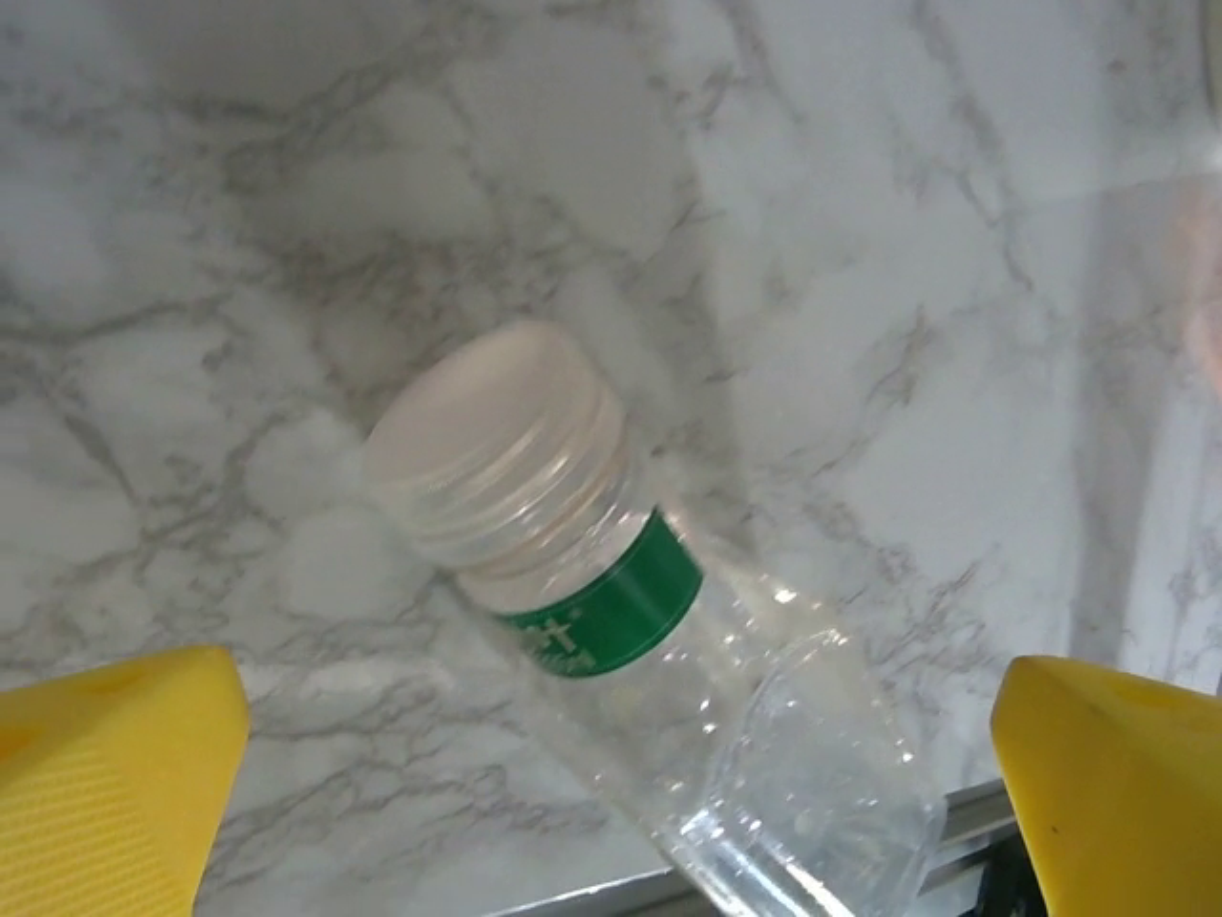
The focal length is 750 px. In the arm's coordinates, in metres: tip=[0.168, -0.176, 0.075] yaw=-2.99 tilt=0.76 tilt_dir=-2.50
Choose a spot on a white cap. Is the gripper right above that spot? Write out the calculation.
White cap: at (489, 447)
Where the gripper would land: (476, 603)
Error right in the picture ≈ 0.002 m
Error up in the picture ≈ 0.026 m
Picture right, in the arm's axes = (cos(yaw), sin(yaw)) = (cos(-2.99), sin(-2.99)) = (-0.989, -0.151)
Picture up, in the arm's axes = (-sin(yaw), cos(yaw)) = (0.151, -0.989)
Move = error right · picture right + error up · picture up = 0.002 · (-0.989, -0.151) + 0.026 · (0.151, -0.989) = (0.002, -0.026) m
New position = tip + move = (0.168, -0.176) + (0.002, -0.026) = (0.170, -0.202) m
Distance to move = √(0.002² + (-0.026)²) = 0.026 m
Lined up (within 0.02 m)? 0.026 ≥ 0.02, so no
